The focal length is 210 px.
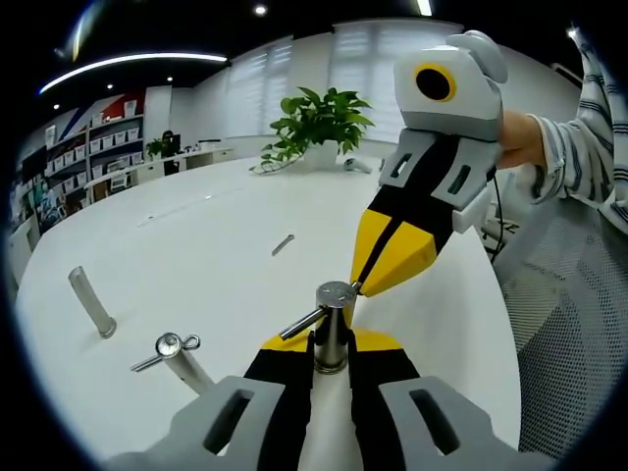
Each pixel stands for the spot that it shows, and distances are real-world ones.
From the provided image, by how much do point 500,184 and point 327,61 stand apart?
262.1 centimetres

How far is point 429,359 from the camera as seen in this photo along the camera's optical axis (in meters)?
0.125

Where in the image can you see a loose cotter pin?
(283,244)

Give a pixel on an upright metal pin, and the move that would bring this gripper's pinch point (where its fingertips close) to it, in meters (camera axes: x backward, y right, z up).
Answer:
(334, 329), offset (0.014, -0.001, 0.012)

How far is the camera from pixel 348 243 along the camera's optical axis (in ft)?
0.916

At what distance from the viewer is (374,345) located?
0.084 metres

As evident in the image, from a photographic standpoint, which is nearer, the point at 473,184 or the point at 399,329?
the point at 473,184

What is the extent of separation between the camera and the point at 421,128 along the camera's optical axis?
0.432 feet

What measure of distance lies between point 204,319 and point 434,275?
0.806 ft

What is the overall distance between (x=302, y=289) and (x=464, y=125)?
0.621 ft

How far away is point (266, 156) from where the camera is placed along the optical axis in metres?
0.667

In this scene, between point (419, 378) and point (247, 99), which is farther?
point (247, 99)

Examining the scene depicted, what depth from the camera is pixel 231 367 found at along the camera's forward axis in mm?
110

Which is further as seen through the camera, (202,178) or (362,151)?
(362,151)

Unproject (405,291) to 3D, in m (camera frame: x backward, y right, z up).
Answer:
(-0.197, 0.078, -0.052)

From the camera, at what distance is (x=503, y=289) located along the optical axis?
21.5 cm

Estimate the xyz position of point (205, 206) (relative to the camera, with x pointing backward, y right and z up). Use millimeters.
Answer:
(-374, -255, 70)

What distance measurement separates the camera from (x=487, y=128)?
8.7 centimetres

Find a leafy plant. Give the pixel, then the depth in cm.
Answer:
(319,122), 67.9 cm

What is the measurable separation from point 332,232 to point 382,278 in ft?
0.681
